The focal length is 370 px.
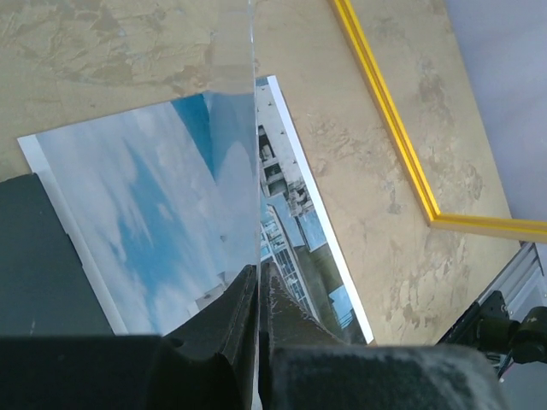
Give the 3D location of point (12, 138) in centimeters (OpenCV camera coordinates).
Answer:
(-23.2, -5.9, 32.8)

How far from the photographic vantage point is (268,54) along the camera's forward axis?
0.487 metres

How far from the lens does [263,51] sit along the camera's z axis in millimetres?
483

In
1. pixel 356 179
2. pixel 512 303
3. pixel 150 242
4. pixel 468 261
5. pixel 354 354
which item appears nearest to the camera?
pixel 354 354

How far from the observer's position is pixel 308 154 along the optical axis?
0.507m

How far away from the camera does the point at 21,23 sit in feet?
1.121

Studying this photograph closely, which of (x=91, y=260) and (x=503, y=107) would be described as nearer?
(x=91, y=260)

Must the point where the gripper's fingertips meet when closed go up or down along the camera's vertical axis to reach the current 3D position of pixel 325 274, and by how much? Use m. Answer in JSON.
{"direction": "down", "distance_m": 0.068}

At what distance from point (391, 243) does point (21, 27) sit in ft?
1.746

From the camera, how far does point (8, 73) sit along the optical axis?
1.088 feet

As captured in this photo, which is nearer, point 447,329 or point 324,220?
point 324,220

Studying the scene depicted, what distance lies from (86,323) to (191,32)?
0.330m

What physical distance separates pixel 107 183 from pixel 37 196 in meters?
0.072

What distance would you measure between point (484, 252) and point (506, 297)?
4.48 inches

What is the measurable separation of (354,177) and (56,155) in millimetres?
383

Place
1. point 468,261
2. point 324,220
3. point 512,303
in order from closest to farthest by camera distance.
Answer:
point 324,220 < point 468,261 < point 512,303

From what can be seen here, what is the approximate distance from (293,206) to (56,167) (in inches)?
10.52

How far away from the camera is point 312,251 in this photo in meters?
0.487

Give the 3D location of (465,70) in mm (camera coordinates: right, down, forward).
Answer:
(399, -280, 752)

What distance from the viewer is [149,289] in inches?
14.67

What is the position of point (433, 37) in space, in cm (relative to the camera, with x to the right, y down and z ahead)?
(31.0, -32.4, 70.1)

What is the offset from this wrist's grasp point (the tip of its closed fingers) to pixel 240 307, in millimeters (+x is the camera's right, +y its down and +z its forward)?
(-4, 0, -53)

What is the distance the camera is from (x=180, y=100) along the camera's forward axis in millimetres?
411

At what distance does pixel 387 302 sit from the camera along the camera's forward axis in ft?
1.837

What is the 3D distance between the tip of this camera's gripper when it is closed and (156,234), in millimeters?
261

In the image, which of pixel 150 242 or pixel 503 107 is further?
pixel 503 107

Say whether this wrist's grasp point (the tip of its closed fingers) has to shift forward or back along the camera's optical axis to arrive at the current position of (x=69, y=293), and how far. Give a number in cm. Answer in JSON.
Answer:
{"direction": "forward", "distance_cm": 15.4}
